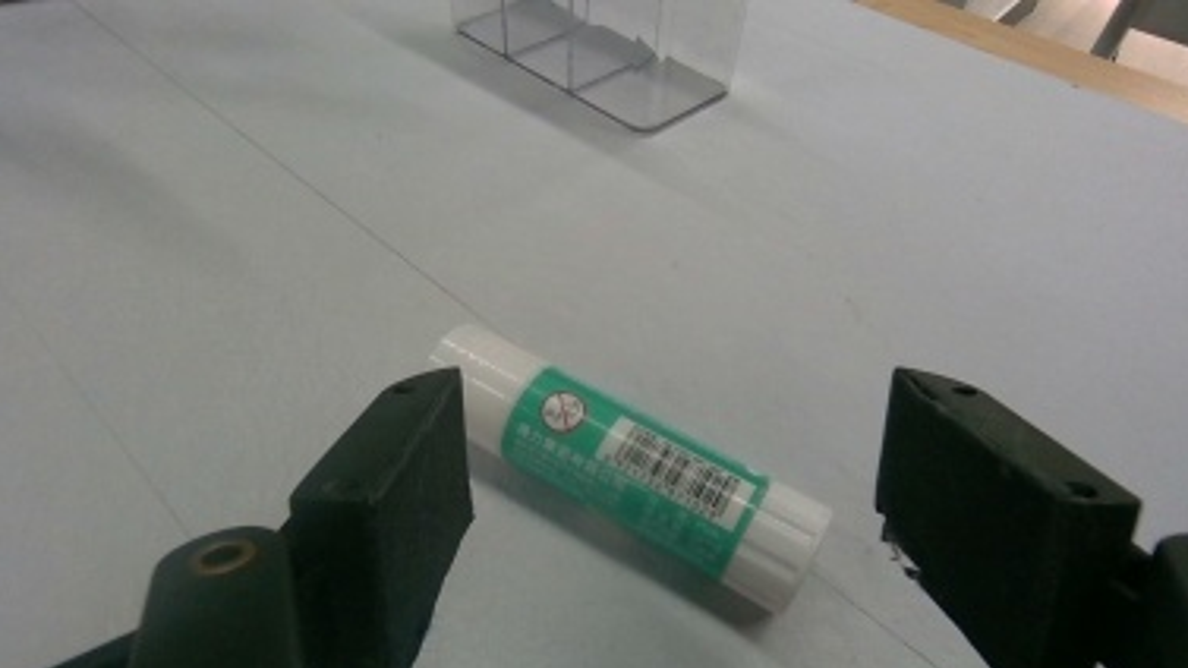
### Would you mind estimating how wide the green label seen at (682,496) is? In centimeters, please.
2.2cm

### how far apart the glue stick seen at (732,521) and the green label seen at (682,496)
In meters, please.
0.011m

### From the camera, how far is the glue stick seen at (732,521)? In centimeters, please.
13.9cm

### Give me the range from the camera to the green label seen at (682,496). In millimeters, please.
142mm

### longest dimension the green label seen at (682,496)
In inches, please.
2.2in

